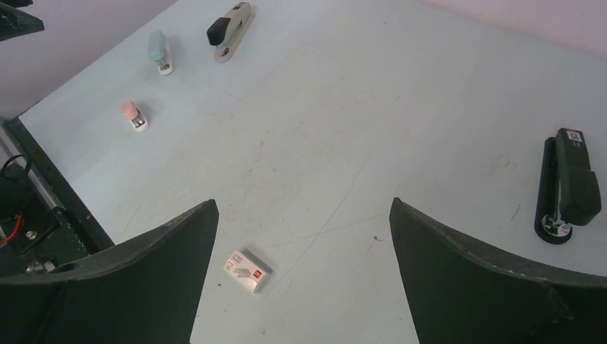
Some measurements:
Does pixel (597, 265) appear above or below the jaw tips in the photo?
below
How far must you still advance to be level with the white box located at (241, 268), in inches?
about 2.8 in
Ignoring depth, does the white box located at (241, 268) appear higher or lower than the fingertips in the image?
lower
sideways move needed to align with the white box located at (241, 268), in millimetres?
81 mm to the left
